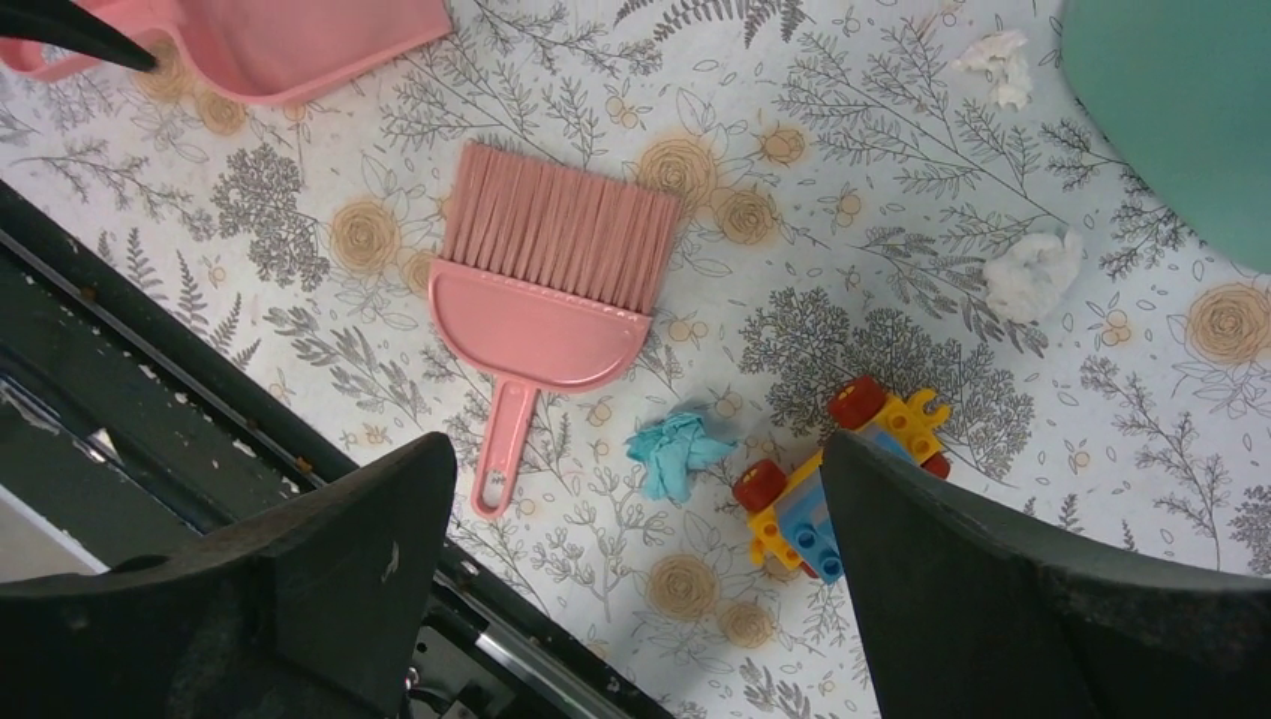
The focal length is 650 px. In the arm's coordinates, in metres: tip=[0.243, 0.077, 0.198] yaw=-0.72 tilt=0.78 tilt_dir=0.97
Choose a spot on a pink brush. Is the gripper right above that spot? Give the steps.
Pink brush: pixel (544, 277)
Where the gripper would land: (685, 362)
Error right in the picture ≈ -0.072 m
Error up in the picture ≈ 0.044 m
Picture right, in the arm's axes = (cos(yaw), sin(yaw)) = (cos(-0.72), sin(-0.72)) = (0.752, -0.659)
Picture up, in the arm's axes = (-sin(yaw), cos(yaw)) = (0.659, 0.752)
Move = error right * picture right + error up * picture up = -0.072 * (0.752, -0.659) + 0.044 * (0.659, 0.752) = (-0.025, 0.081) m
Goal = tip + move = (0.243, 0.077) + (-0.025, 0.081) = (0.218, 0.158) m
Distance to move = sqrt((-0.025)^2 + 0.081^2) = 0.085 m
Lined up (within 0.02 m)? 0.085 >= 0.02, so no
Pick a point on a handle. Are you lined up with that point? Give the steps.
Handle: pixel (514, 393)
Where the gripper would land: (685, 362)
Error right in the picture ≈ -0.092 m
Error up in the picture ≈ -0.017 m
Picture right, in the arm's axes = (cos(yaw), sin(yaw)) = (cos(-0.72), sin(-0.72)) = (0.752, -0.659)
Picture up, in the arm's axes = (-sin(yaw), cos(yaw)) = (0.659, 0.752)
Move = error right * picture right + error up * picture up = -0.092 * (0.752, -0.659) + (-0.017) * (0.659, 0.752) = (-0.080, 0.048) m
Goal = tip + move = (0.243, 0.077) + (-0.080, 0.048) = (0.163, 0.125) m
Distance to move = sqrt((-0.080)^2 + 0.048^2) = 0.093 m
Lined up (within 0.02 m)? 0.093 >= 0.02, so no
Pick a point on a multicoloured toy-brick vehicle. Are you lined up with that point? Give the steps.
Multicoloured toy-brick vehicle: pixel (783, 501)
Where the gripper would land: (685, 362)
Error right in the picture ≈ 0.049 m
Error up in the picture ≈ -0.063 m
Picture right, in the arm's axes = (cos(yaw), sin(yaw)) = (cos(-0.72), sin(-0.72)) = (0.752, -0.659)
Picture up, in the arm's axes = (-sin(yaw), cos(yaw)) = (0.659, 0.752)
Move = error right * picture right + error up * picture up = 0.049 * (0.752, -0.659) + (-0.063) * (0.659, 0.752) = (-0.005, -0.080) m
Goal = tip + move = (0.243, 0.077) + (-0.005, -0.080) = (0.238, -0.003) m
Distance to move = sqrt((-0.005)^2 + (-0.080)^2) = 0.080 m
Lined up (within 0.02 m)? 0.080 >= 0.02, so no
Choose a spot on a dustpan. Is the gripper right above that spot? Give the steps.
Dustpan: pixel (272, 51)
Where the gripper would land: (685, 362)
Error right in the picture ≈ -0.221 m
Error up in the picture ≈ 0.168 m
Picture right, in the arm's axes = (cos(yaw), sin(yaw)) = (cos(-0.72), sin(-0.72)) = (0.752, -0.659)
Picture up, in the arm's axes = (-sin(yaw), cos(yaw)) = (0.659, 0.752)
Move = error right * picture right + error up * picture up = -0.221 * (0.752, -0.659) + 0.168 * (0.659, 0.752) = (-0.055, 0.272) m
Goal = tip + move = (0.243, 0.077) + (-0.055, 0.272) = (0.188, 0.349) m
Distance to move = sqrt((-0.055)^2 + 0.272^2) = 0.278 m
Lined up (within 0.02 m)? 0.278 >= 0.02, so no
